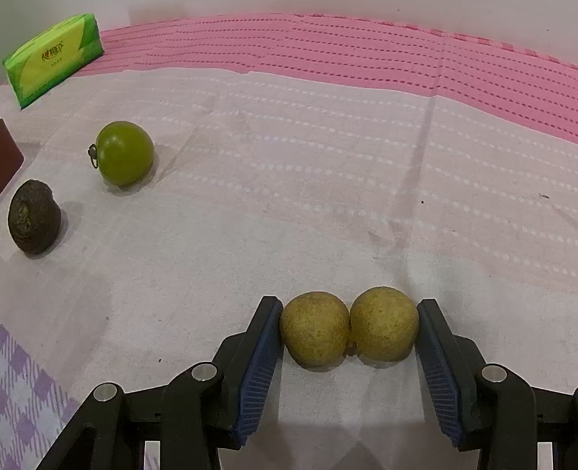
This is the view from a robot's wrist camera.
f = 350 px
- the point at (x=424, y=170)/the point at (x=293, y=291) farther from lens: point at (x=424, y=170)
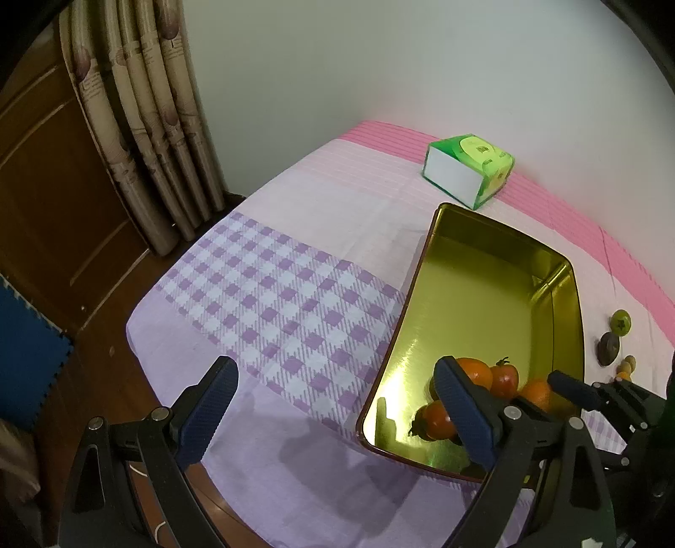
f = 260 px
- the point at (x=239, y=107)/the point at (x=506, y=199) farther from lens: point at (x=239, y=107)
